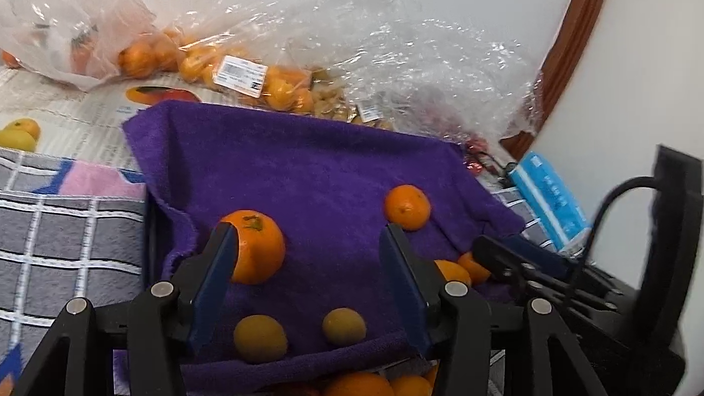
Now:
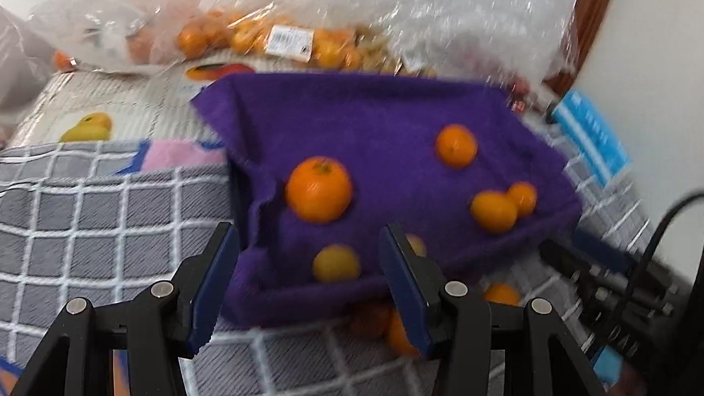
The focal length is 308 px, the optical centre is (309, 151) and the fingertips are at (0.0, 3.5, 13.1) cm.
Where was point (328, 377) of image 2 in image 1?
out of view
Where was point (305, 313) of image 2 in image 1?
[221, 388]
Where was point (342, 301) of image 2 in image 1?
[264, 381]
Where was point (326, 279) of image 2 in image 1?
[248, 353]
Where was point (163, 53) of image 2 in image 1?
[100, 65]
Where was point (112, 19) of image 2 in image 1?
[56, 17]
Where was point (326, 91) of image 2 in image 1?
[272, 133]
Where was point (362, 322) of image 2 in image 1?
out of view
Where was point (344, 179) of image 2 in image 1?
[276, 237]
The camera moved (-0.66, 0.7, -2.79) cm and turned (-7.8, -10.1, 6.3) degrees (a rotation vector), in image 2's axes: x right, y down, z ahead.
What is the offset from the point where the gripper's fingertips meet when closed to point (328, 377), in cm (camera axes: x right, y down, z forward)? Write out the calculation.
Same point in image 1: out of view, so can't triangulate
Depth ≈ 13.6 cm
Right of the camera ≈ 1.1 cm
Down from the camera ≈ 12.4 cm
Offset = (right, down, depth) - fingertips = (1.1, 12.4, 13.6) - (0.0, 3.5, 13.1) = (1.1, 8.9, 0.5) cm
Between the fingers? no
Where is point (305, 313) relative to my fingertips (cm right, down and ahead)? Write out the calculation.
Same point in image 1: (221, 388)
Lens distortion: too large to triangulate
Depth ≈ 14.6 cm
Right of the camera ≈ -0.2 cm
Down from the camera ≈ 8.5 cm
Offset = (right, down, depth) - fingertips = (-0.2, 8.5, 14.6) - (0.0, 3.5, 13.1) = (-0.2, 5.0, 1.5) cm
Between the fingers? no
